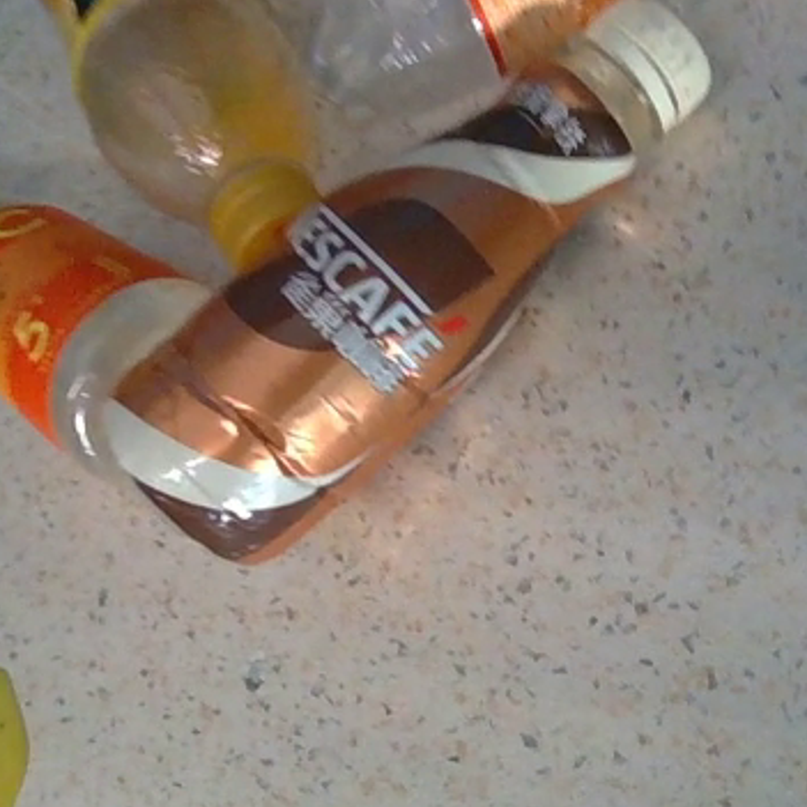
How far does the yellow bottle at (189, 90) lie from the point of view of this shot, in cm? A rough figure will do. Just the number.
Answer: 24
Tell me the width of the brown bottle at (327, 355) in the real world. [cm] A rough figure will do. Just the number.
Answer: 5
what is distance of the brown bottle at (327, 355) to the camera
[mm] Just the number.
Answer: 193
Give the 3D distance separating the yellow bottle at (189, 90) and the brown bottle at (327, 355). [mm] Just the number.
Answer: 97
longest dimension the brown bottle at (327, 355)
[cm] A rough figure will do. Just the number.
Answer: 16
